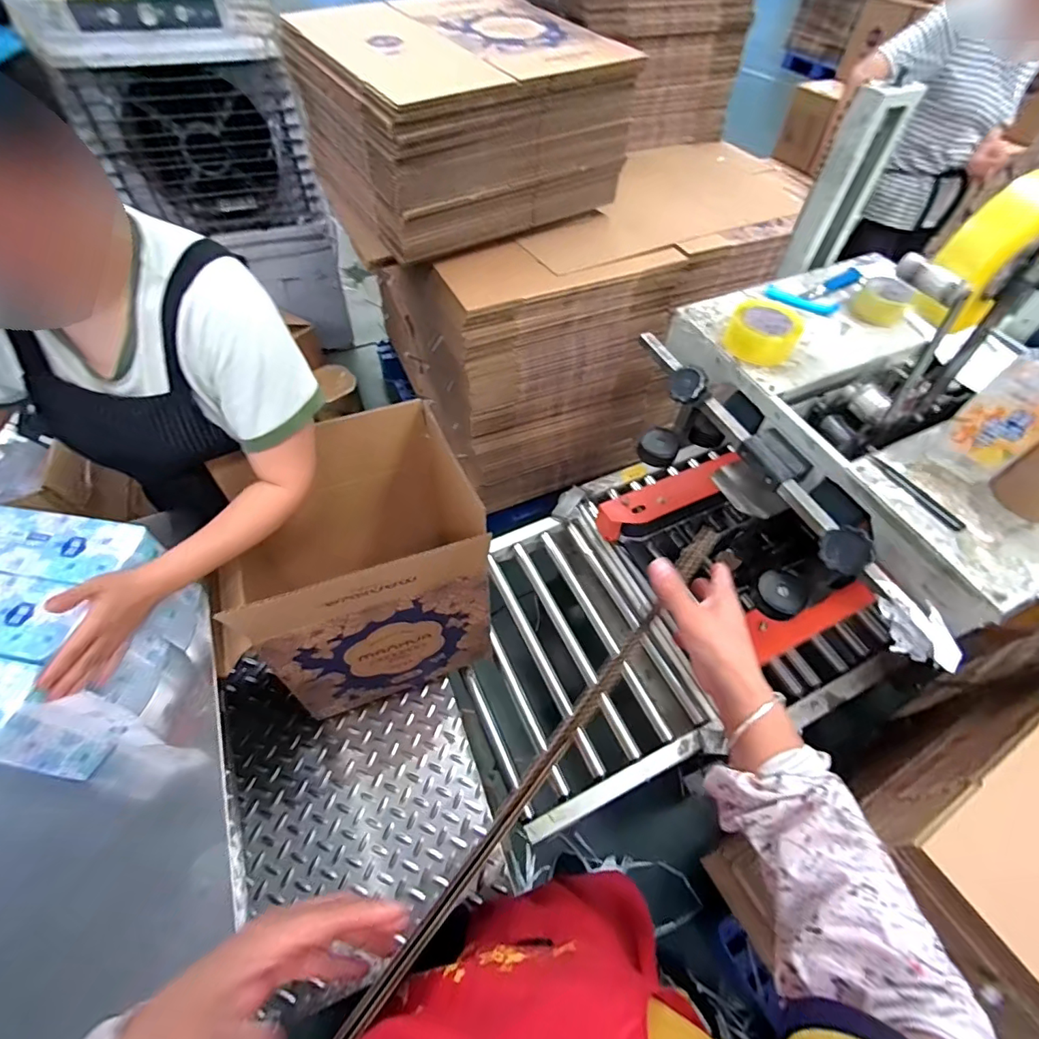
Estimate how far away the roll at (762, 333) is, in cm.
87.1
